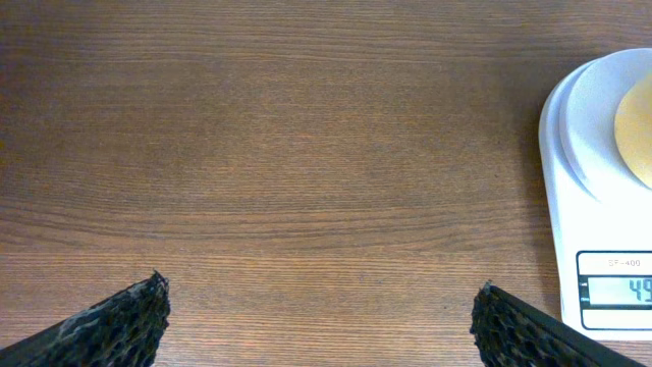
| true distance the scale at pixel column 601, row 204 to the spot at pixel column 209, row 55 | 35 cm. |
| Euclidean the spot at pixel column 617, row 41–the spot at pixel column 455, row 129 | 18 cm. |
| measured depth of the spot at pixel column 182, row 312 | 25 cm. |
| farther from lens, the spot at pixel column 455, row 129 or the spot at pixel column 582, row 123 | The spot at pixel column 455, row 129. |
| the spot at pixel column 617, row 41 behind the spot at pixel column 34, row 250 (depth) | 4 cm. |
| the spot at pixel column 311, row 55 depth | 31 cm. |
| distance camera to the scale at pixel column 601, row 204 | 24 cm. |
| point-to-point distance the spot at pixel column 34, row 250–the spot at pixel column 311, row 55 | 29 cm. |
